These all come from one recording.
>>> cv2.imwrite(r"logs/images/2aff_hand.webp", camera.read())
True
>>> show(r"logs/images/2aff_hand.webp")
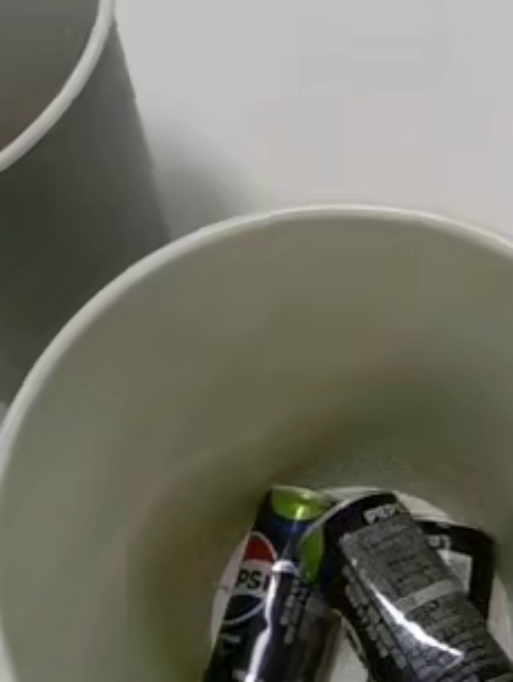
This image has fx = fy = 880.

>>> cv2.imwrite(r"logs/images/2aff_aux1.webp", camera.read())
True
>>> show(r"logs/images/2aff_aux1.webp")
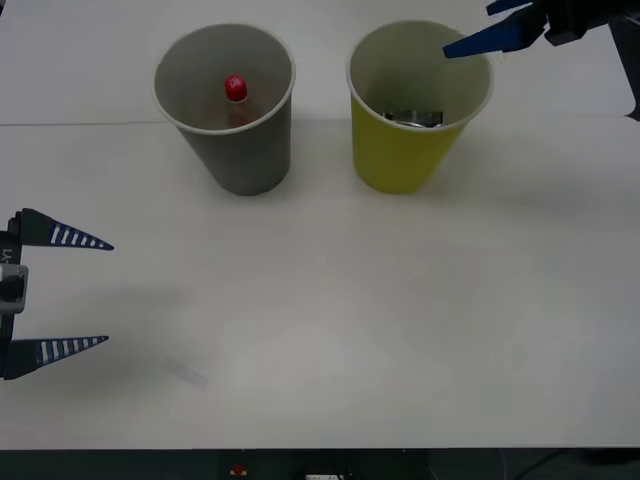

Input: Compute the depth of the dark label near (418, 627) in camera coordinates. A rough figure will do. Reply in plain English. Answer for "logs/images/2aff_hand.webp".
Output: Roughly 35 centimeters from the viewpoint.
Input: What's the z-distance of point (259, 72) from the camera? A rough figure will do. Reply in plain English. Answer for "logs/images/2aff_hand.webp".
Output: Maybe 63 centimeters.
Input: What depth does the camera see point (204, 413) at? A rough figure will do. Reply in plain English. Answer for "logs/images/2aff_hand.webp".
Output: The depth is 36 centimeters.
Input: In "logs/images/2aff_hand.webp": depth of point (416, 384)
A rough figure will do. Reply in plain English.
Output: Somewhere near 36 centimeters.
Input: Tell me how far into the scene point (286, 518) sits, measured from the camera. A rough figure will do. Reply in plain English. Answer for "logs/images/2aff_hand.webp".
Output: 41 centimeters, roughly.
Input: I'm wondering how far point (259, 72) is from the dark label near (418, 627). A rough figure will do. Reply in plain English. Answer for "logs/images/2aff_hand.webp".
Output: Straight line: 42 centimeters.
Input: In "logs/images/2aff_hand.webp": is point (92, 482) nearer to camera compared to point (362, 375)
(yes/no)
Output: yes
